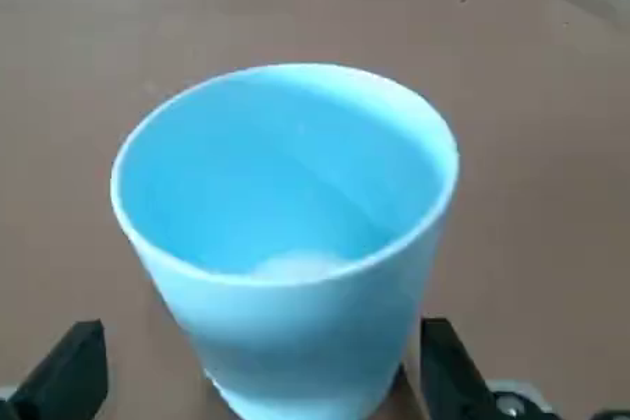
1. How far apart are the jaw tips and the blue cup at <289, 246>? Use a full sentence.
From the fingertips, the distance to the blue cup at <289, 246> comes to 3.0 cm.
